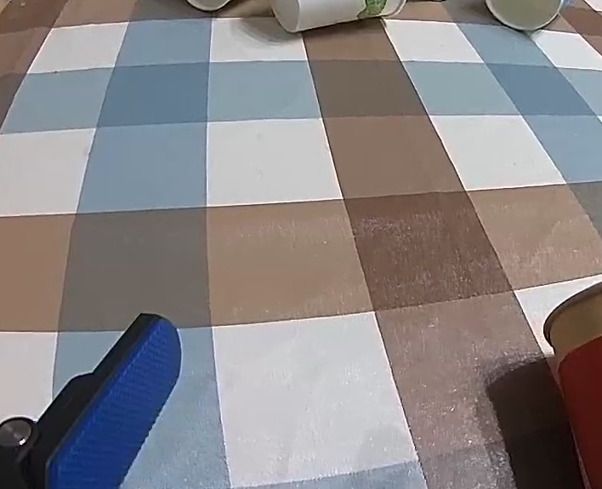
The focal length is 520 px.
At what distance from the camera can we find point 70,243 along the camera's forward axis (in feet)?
0.72

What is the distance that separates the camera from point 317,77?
12.19 inches

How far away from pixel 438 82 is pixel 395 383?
21.1 centimetres

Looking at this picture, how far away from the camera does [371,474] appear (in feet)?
0.54

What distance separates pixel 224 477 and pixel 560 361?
11.9 cm

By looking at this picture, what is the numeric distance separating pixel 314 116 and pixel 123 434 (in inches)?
8.80

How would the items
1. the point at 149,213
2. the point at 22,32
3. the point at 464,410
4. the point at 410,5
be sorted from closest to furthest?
the point at 464,410
the point at 149,213
the point at 22,32
the point at 410,5

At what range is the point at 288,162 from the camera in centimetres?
26.0

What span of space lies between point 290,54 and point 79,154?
15.2cm

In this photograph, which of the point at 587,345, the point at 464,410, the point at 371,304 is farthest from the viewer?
the point at 371,304

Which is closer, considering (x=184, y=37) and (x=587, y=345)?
(x=587, y=345)

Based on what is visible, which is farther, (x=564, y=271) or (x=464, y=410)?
(x=564, y=271)

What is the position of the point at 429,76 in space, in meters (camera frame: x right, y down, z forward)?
(0.082, -0.108, 0.320)

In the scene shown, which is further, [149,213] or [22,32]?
[22,32]

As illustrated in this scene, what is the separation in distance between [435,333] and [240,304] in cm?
7.8

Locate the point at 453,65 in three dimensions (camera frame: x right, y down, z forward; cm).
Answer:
(10.3, -12.2, 33.4)

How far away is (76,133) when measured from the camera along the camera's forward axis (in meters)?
0.26

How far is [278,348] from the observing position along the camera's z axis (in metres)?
0.20

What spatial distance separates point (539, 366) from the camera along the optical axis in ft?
0.63

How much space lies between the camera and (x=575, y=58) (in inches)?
14.18

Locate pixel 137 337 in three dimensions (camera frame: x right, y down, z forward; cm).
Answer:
(-3.5, 2.0, 10.5)

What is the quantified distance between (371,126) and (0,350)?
0.22 meters

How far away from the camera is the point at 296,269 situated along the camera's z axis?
219 mm
